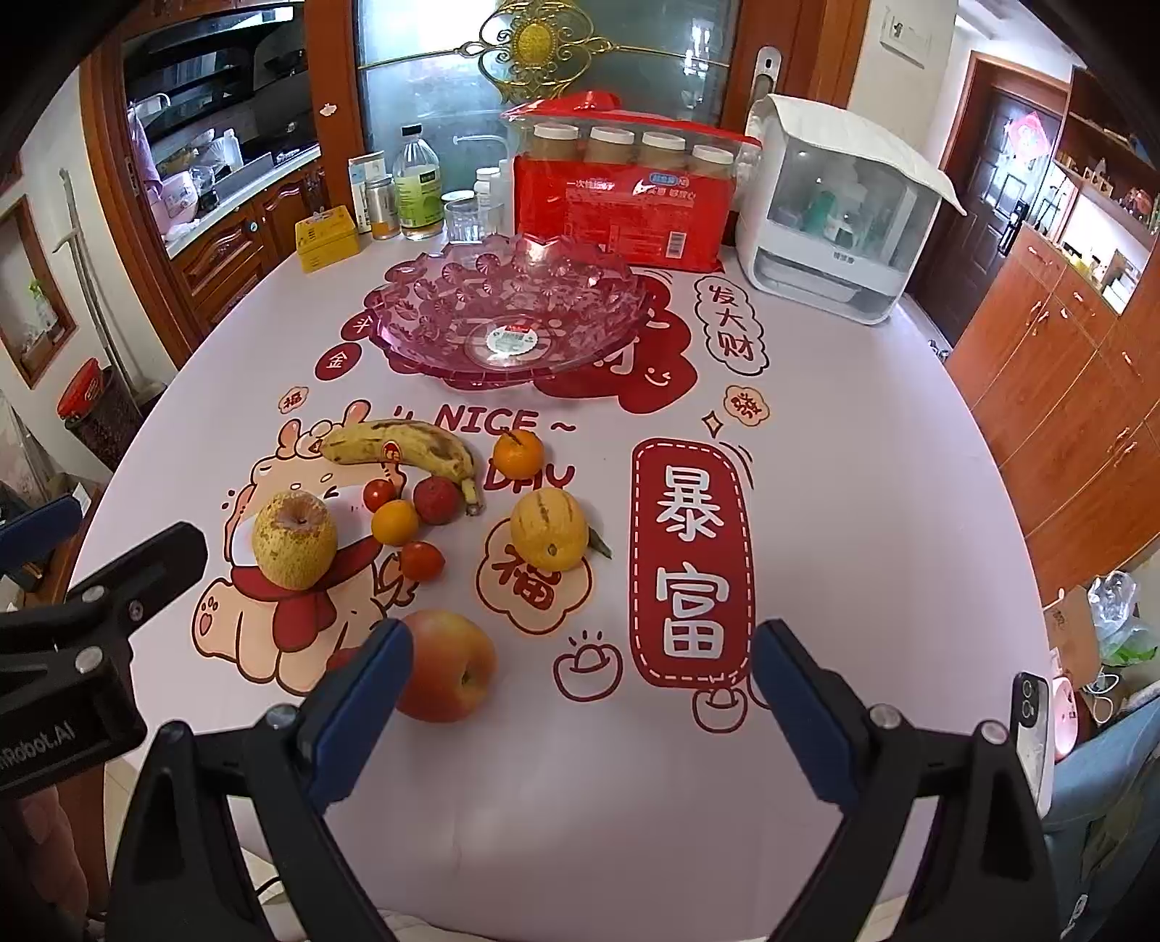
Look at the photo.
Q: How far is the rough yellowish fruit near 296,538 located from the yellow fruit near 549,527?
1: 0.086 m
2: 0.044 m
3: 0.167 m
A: 3
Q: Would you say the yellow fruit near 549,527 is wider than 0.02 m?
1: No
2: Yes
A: 2
